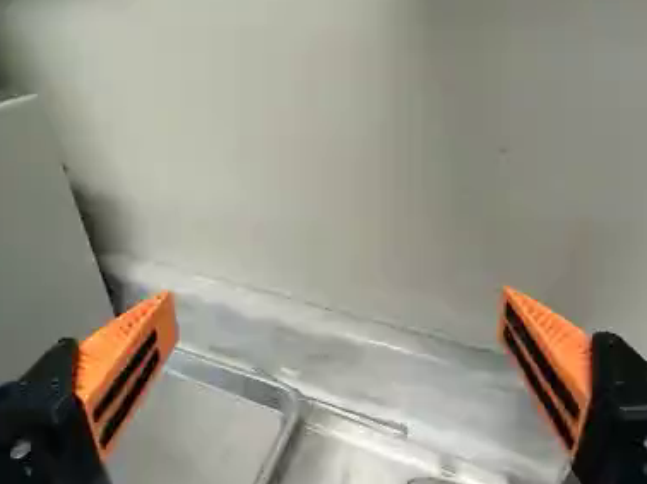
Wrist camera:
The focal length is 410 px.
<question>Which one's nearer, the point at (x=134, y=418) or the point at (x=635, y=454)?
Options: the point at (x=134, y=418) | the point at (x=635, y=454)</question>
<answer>the point at (x=635, y=454)</answer>
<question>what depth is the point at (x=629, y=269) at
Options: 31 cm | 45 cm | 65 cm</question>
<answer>31 cm</answer>
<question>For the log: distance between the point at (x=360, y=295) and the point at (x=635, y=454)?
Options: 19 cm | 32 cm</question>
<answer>32 cm</answer>
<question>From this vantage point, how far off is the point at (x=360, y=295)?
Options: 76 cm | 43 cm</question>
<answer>43 cm</answer>
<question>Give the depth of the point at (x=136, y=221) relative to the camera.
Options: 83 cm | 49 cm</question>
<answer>49 cm</answer>
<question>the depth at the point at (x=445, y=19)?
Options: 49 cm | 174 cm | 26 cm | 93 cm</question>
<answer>26 cm</answer>
